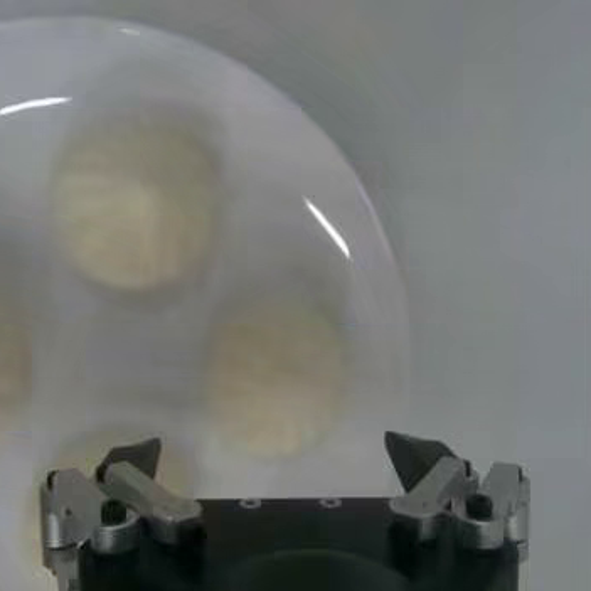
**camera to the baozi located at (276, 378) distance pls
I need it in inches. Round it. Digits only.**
12

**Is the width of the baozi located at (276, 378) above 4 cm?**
Yes

